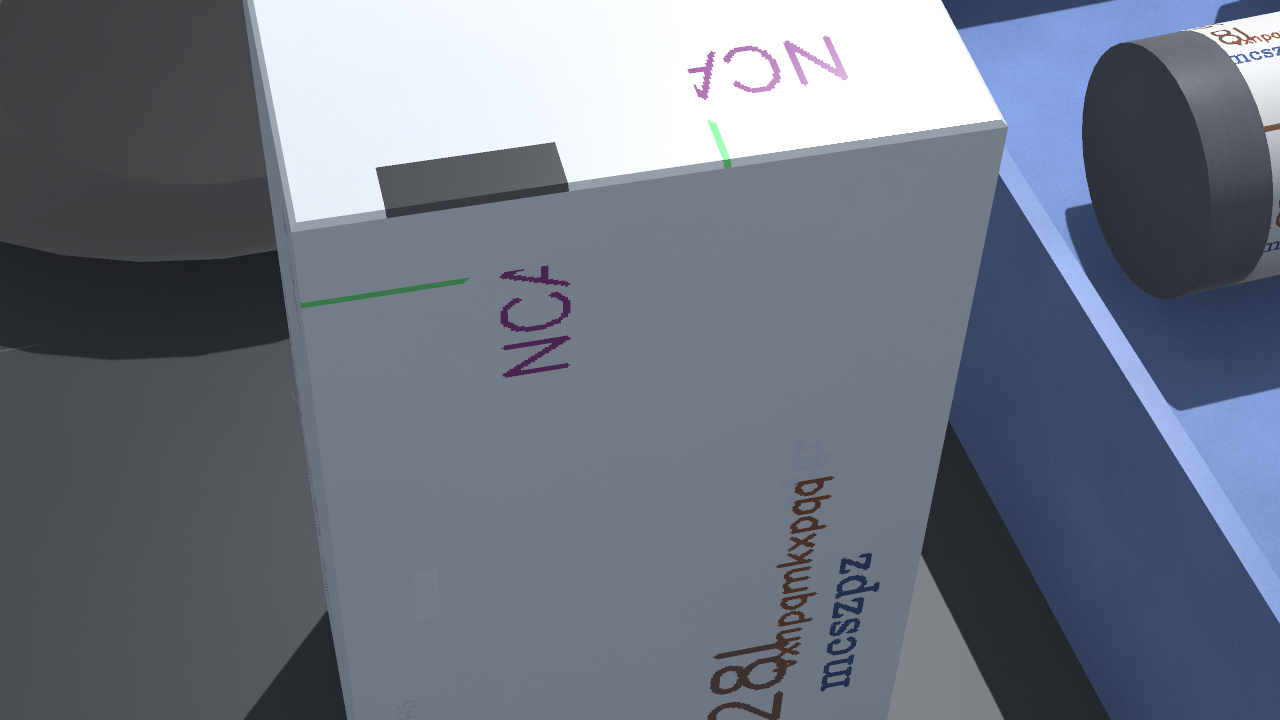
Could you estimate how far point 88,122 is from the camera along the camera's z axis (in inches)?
20.97

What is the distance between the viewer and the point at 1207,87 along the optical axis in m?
0.464

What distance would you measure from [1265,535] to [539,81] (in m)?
0.236

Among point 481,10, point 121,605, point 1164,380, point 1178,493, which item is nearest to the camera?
point 481,10

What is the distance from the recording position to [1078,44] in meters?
0.565

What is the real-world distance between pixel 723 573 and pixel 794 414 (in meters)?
0.038

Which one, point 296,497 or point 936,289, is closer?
point 936,289

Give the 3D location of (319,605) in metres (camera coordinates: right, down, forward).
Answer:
(-0.066, 0.051, 0.442)

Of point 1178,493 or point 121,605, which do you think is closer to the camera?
point 1178,493

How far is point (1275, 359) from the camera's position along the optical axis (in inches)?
19.32

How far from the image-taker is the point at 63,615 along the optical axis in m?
0.438

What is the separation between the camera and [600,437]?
1.024ft

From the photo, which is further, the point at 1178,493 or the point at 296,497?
the point at 296,497

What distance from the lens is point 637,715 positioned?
37.0 cm

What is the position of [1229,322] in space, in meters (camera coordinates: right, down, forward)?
(0.137, -0.009, 0.498)

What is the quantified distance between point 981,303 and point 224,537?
16.6cm

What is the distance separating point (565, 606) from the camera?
341 mm

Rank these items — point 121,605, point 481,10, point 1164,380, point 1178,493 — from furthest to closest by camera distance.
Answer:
point 1164,380, point 121,605, point 1178,493, point 481,10

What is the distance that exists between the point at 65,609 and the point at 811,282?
20.9cm

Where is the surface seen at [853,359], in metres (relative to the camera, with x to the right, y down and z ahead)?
(0.031, 0.000, 0.313)

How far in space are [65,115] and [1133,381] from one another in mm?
282

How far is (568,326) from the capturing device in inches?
11.53

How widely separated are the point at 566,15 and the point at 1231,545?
0.497 feet
